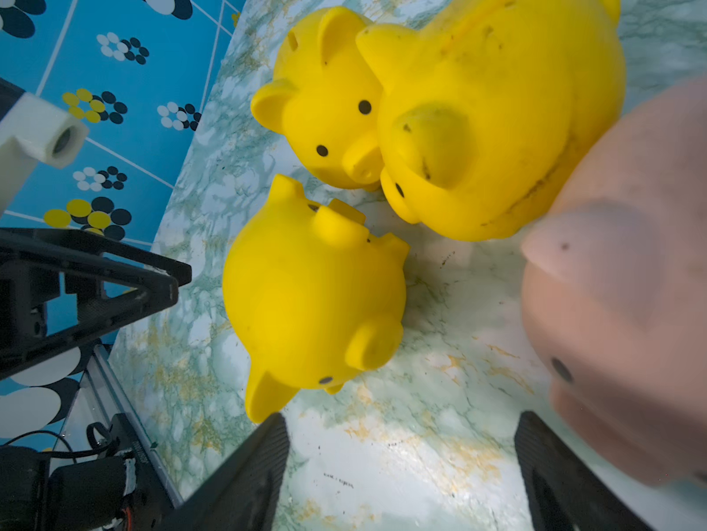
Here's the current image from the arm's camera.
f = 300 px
Measured in 3D, the distance from the surface at [293, 248] to the surface at [277, 403] is 89mm.
Comparing the surface at [182, 141] with the surface at [376, 243], the nearer to the camera is the surface at [376, 243].
Between the surface at [111, 20] and the surface at [293, 248], the one closer to the camera is the surface at [293, 248].
The distance from the camera to the surface at [140, 25] minus the distance to the surface at [277, 403] comes out to 370mm.
The distance of the surface at [111, 20] from the surface at [182, 141] is about 179mm.
The surface at [187, 198] lies at roughly 500mm from the camera.
